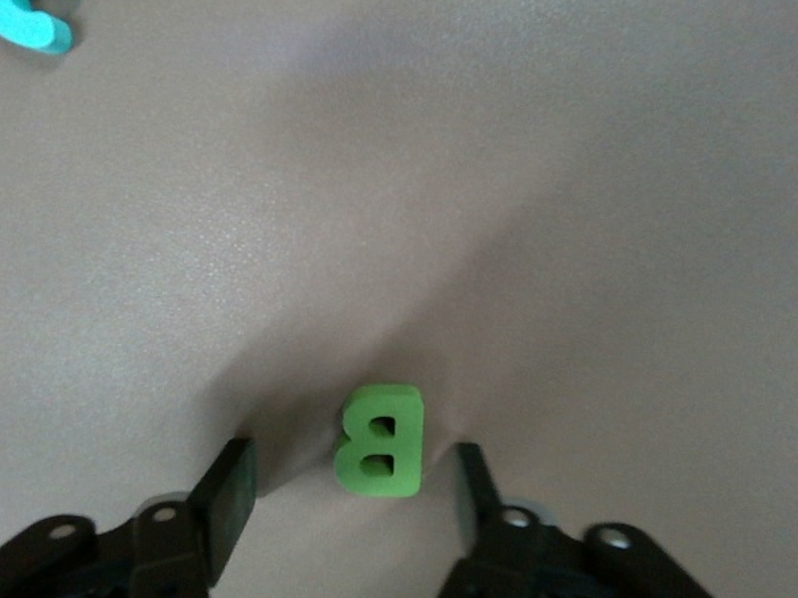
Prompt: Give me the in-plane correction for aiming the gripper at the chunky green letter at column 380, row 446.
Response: right by 9 millimeters, up by 19 millimeters

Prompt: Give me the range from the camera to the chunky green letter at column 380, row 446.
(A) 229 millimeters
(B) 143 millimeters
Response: (B) 143 millimeters

